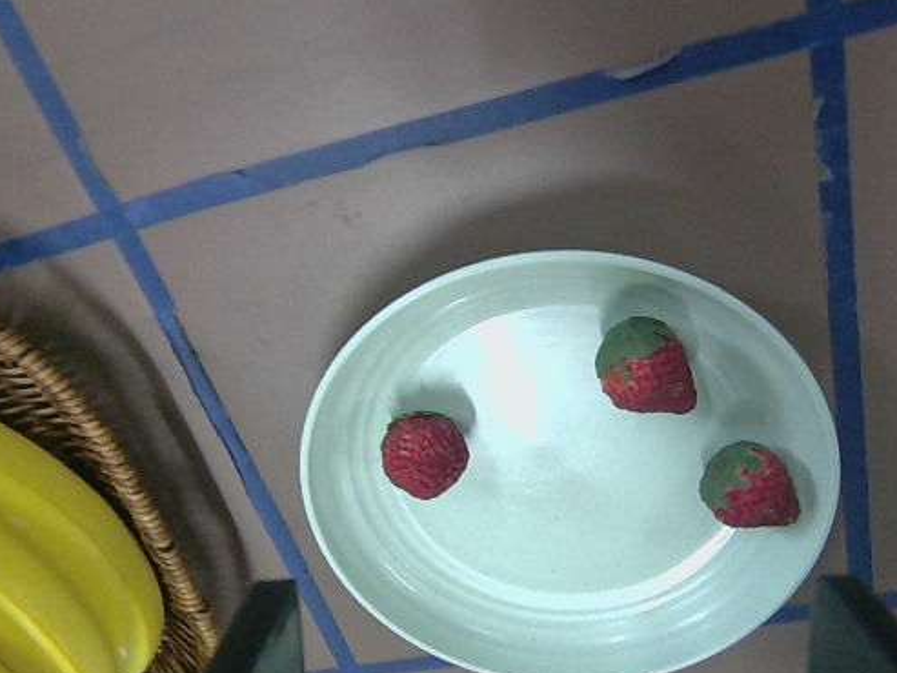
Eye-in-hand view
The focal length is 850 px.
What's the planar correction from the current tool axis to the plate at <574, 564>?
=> right: 18 millimeters, down: 73 millimeters
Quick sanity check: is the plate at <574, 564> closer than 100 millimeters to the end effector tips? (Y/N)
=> N
